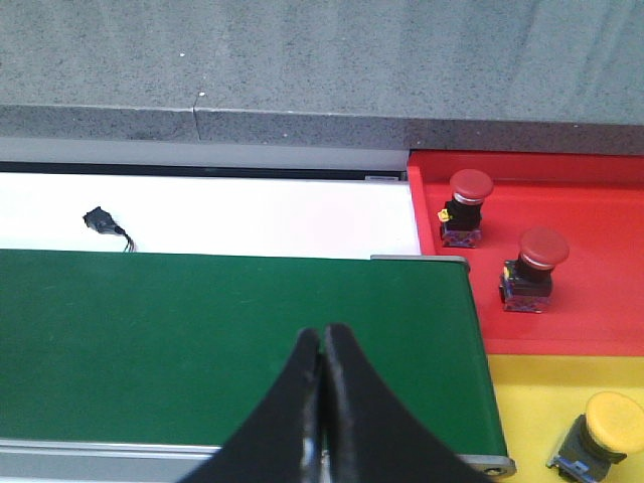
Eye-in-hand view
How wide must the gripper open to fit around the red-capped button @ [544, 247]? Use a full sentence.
For the red-capped button @ [544, 247], the width is 0.034m.
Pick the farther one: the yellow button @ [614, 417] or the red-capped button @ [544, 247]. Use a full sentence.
From the camera's viewpoint, the farther of the yellow button @ [614, 417] and the red-capped button @ [544, 247] is the red-capped button.
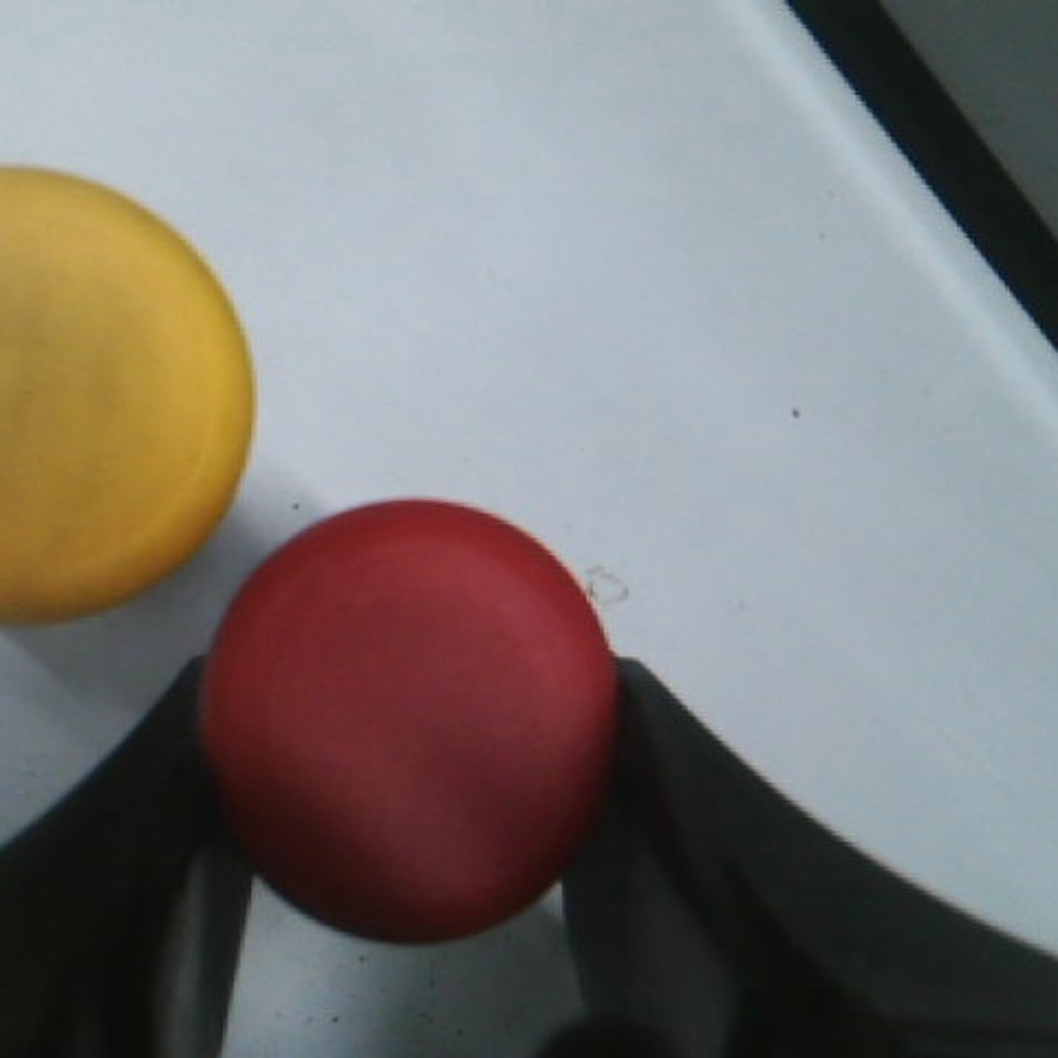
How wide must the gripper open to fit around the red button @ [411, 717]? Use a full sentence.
For the red button @ [411, 717], the width is 0.037m.
